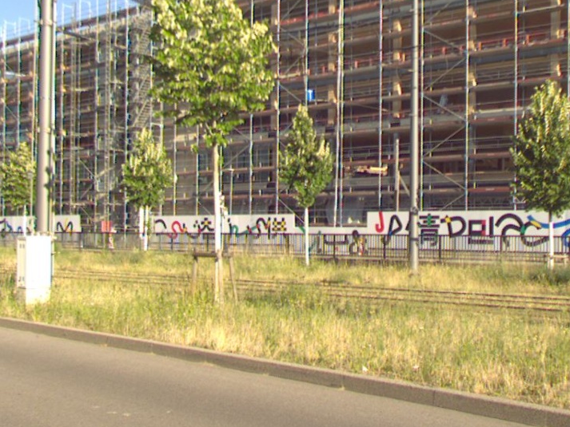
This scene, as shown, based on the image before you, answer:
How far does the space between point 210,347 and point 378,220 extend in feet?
121

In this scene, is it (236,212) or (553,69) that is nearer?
(553,69)

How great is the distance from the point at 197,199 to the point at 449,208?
20722 millimetres

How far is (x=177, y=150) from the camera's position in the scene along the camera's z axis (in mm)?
66361

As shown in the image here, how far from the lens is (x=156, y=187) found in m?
37.7

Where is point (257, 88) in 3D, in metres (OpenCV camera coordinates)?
(-0.46, -2.01, 13.15)

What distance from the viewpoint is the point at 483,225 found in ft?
134

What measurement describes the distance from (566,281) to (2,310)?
16393mm

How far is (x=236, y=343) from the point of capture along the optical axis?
9.15 meters

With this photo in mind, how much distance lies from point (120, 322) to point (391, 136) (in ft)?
140

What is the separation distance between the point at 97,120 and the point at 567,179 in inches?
2198

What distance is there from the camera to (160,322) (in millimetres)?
11632

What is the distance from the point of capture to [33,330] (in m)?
11.3

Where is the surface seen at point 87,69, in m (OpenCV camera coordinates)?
(-17.65, -12.51, 71.72)

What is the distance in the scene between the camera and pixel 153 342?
9.38 m

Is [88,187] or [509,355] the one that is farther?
[88,187]

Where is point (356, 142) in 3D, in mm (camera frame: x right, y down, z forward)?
(5159, -4955, 56908)

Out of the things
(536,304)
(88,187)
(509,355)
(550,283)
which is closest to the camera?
(509,355)

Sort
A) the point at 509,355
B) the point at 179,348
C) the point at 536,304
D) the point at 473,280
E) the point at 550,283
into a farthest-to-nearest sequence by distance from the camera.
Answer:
1. the point at 473,280
2. the point at 550,283
3. the point at 536,304
4. the point at 179,348
5. the point at 509,355

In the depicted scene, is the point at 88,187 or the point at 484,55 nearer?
the point at 484,55

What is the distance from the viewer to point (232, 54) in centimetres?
1322

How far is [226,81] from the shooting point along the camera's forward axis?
42.3 ft

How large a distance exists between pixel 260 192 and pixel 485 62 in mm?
19445
